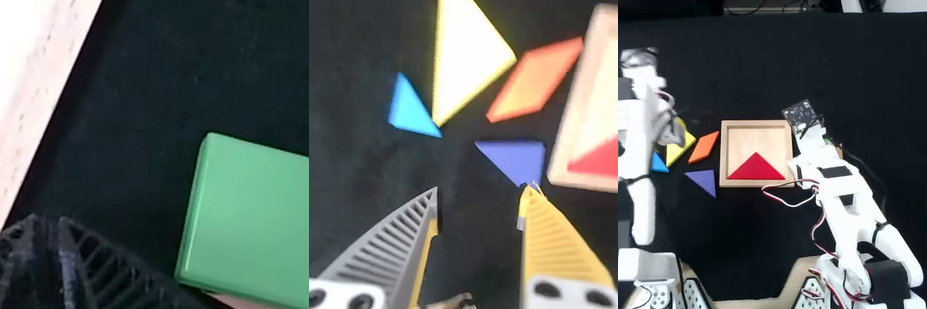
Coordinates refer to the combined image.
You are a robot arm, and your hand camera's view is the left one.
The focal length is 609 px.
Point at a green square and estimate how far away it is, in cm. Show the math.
Position in the image: (266, 223)
Edge pixels: (252, 299), (288, 152)
Size in pixels = √((288 - 252)² + (299 - 152)²) = 151 px
Actual size ≈ 3.4 cm
Distance = focal length · actual size / size in pixels = 609 · 3.4 / 151 = 13.7 cm
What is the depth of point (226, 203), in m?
0.14
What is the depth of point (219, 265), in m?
0.13
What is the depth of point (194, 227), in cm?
13.3
